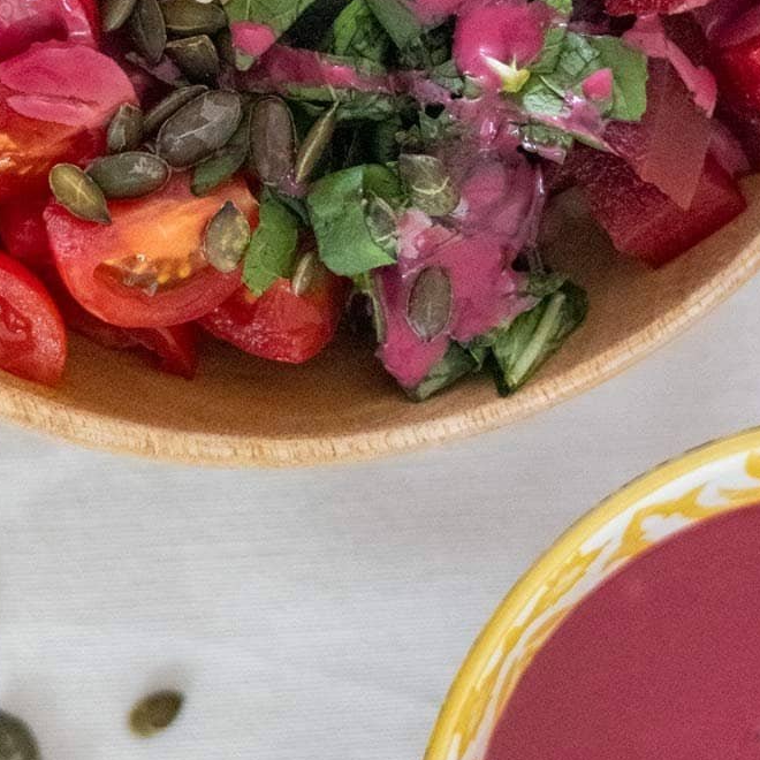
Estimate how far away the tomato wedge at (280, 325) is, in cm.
59.3
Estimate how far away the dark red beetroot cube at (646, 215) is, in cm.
57.9
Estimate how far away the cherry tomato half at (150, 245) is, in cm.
58.1
